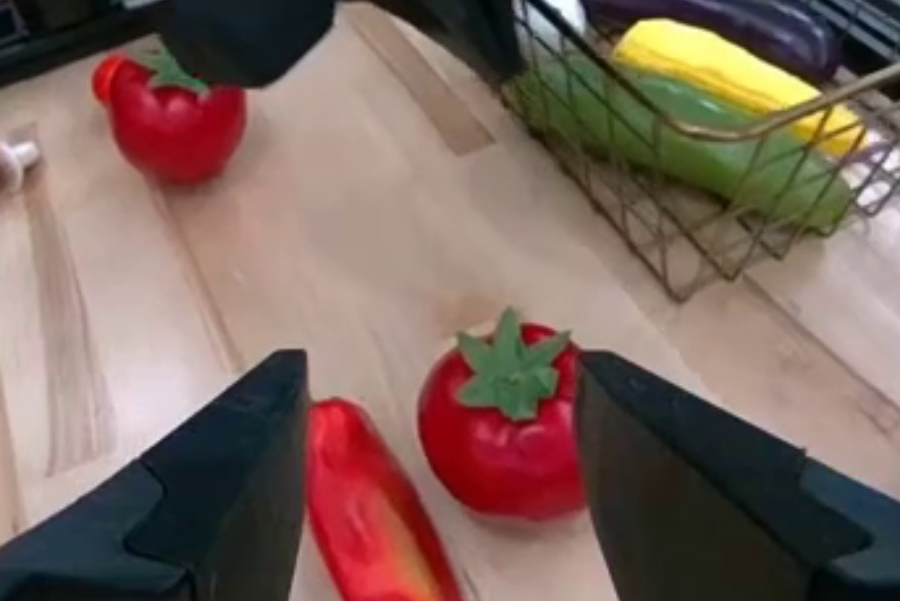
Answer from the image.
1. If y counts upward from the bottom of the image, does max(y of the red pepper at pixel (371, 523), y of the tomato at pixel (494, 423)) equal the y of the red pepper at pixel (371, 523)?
no
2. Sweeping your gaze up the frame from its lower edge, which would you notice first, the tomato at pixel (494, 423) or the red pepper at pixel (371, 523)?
the red pepper
